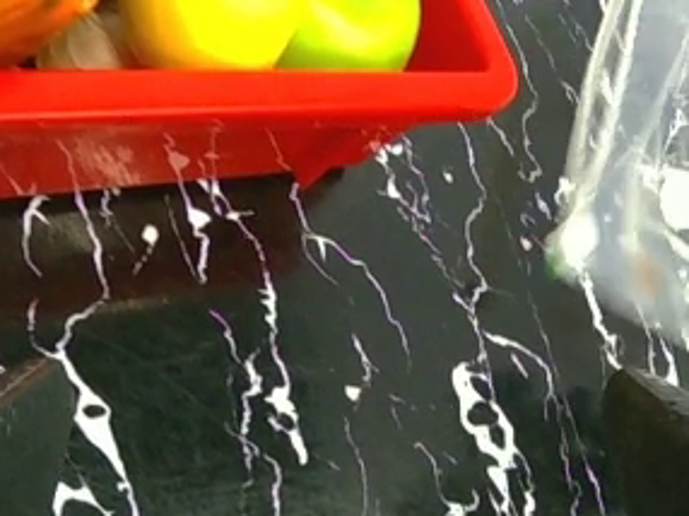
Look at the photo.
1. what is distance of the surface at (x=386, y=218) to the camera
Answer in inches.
roughly 15.2 inches
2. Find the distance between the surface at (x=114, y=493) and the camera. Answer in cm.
roughly 27.0 centimetres
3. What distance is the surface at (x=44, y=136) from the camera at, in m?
roughly 0.225 metres
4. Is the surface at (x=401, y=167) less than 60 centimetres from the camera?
yes
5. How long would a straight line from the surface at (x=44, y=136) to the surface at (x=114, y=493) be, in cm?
roughly 10.7 centimetres
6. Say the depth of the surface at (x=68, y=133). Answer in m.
roughly 0.227 metres
